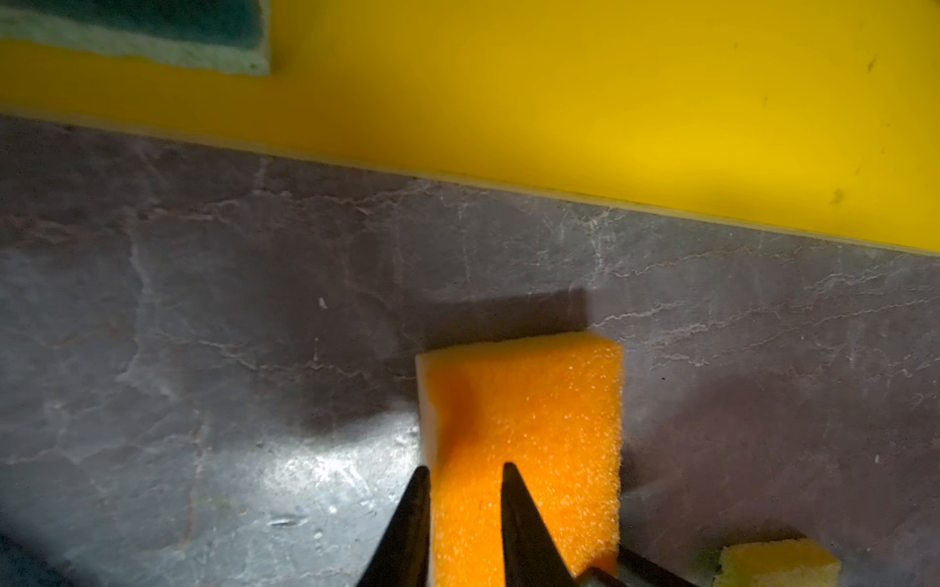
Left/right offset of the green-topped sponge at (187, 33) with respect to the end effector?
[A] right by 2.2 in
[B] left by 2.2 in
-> B
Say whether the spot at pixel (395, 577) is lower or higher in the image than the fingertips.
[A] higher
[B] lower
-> B
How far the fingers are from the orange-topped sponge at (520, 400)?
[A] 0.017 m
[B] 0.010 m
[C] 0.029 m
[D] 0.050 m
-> C
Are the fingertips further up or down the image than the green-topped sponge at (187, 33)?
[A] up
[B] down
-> B
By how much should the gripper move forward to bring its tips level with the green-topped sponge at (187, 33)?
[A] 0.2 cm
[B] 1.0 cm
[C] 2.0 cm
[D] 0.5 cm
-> C
